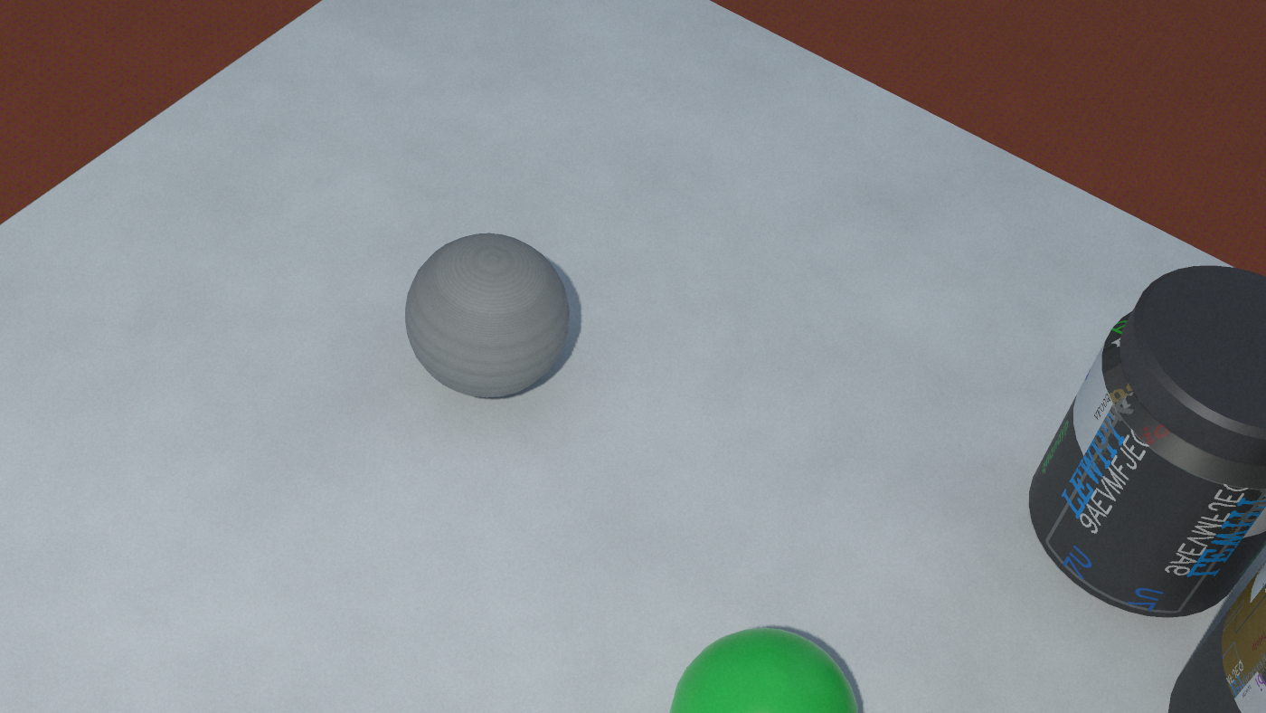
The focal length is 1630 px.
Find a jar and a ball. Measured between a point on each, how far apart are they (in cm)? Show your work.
Jar: pixel (1165, 450), depth ≈ 45.2 cm
Ball: pixel (486, 315), depth ≈ 49.1 cm
Difference in the image plane ≈ 19.6 cm
Depth difference = 49.1 − 45.2 = 3.9 cm
Total distance = √(difference in the image plane² + depth difference²) = √(19.6² + 3.9²) = 20.0 cm
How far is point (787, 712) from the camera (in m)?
0.41
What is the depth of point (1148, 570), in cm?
48.3
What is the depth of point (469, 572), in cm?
48.6
